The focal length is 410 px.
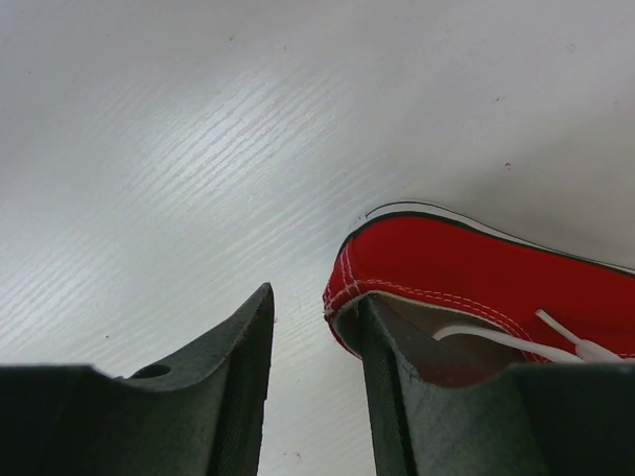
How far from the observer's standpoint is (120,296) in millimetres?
227

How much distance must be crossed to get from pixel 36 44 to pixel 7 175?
0.07 metres

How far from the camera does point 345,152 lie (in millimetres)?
192

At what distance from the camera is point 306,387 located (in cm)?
22.2

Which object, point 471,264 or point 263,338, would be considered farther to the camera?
point 471,264

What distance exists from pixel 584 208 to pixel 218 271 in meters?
0.18

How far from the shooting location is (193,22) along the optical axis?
18.9cm

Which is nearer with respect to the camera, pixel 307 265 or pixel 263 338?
pixel 263 338

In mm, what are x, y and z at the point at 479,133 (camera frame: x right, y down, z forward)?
(73, -47, 181)

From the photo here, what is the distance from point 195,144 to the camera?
202mm

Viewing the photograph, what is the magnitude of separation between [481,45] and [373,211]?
86mm

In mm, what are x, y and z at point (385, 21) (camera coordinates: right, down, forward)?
(30, -95, 177)

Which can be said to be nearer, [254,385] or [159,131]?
[254,385]

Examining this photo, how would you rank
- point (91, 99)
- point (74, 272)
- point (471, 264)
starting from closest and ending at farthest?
point (471, 264), point (91, 99), point (74, 272)

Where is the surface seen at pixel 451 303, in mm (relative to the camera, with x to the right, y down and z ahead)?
(49, 24, 148)

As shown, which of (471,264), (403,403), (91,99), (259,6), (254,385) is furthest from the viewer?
(91,99)

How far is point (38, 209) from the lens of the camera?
223 millimetres

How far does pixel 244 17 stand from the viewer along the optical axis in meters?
0.19

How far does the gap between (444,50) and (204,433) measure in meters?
0.18

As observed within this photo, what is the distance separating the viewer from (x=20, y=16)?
0.20 metres

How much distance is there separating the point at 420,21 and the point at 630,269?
146mm

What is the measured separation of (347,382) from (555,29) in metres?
0.19

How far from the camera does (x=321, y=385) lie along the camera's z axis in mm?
220
